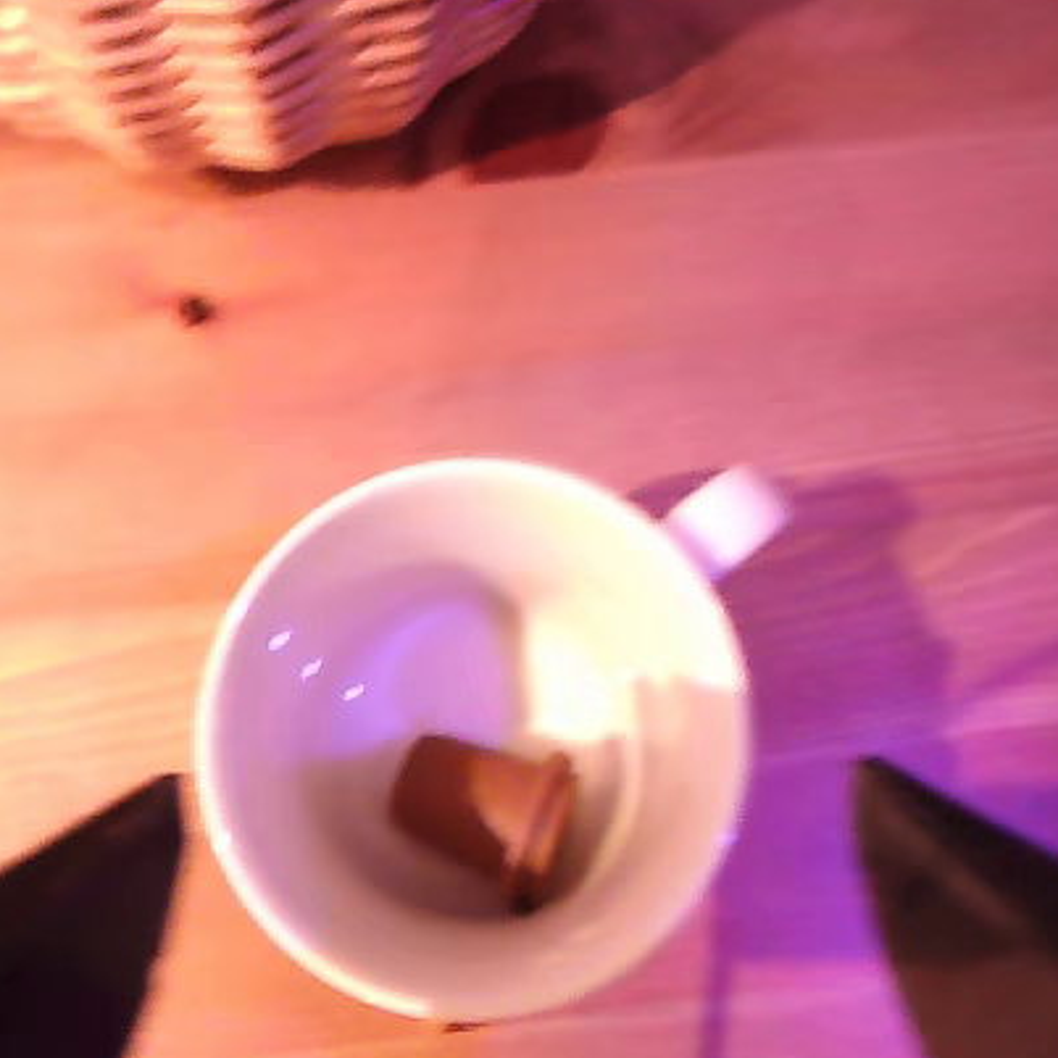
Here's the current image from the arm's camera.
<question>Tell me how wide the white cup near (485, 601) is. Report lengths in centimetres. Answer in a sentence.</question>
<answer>To grasp the white cup near (485, 601), the gripper must open about 8.2cm.</answer>
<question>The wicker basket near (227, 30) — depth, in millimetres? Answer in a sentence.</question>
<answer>In this image, the depth of the wicker basket near (227, 30) is roughly 216mm.</answer>
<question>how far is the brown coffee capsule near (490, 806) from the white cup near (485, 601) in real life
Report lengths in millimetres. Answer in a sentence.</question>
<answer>The brown coffee capsule near (490, 806) lies at a distance from the white cup near (485, 601) of about 44mm.</answer>
